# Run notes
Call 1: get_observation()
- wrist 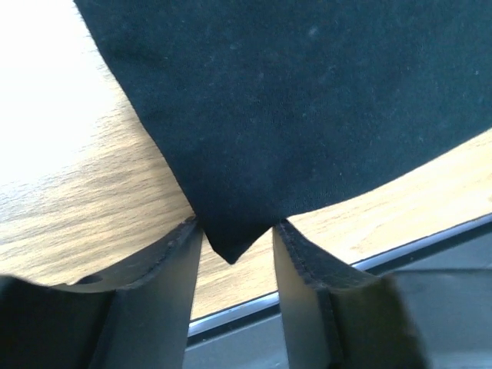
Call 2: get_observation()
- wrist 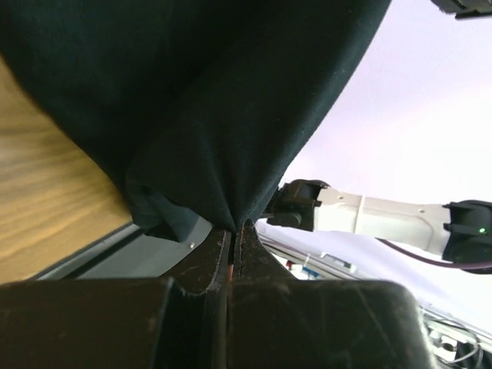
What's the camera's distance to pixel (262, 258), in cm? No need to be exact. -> 9 centimetres
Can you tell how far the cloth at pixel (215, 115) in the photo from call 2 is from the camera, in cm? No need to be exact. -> 17 centimetres
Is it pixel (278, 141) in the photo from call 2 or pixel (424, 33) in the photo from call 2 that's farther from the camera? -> pixel (424, 33) in the photo from call 2
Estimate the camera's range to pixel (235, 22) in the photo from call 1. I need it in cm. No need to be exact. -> 10 centimetres
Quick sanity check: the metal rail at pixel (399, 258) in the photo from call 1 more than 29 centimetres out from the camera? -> no
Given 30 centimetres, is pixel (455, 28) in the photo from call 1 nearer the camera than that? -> yes
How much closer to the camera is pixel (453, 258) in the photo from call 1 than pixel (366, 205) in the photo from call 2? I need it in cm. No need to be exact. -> 24 centimetres
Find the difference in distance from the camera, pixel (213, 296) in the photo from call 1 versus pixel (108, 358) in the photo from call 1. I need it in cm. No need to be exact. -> 13 centimetres
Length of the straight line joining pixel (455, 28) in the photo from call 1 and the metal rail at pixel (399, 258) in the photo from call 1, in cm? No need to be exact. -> 15 centimetres
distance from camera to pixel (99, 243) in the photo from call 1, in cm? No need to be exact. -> 14 centimetres
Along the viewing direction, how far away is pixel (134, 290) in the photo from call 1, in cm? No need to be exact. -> 6 centimetres
